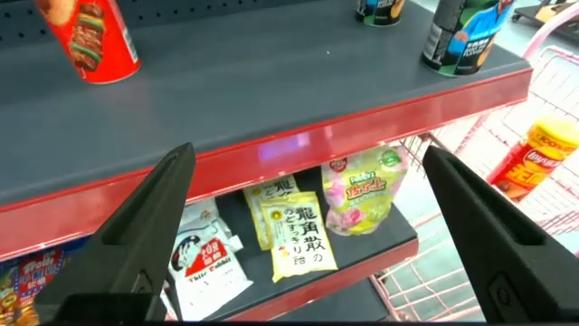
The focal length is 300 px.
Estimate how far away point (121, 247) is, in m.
0.078
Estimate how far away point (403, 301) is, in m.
0.985
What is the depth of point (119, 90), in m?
0.318
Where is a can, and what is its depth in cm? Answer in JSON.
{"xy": [85, 22], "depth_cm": 28.3}
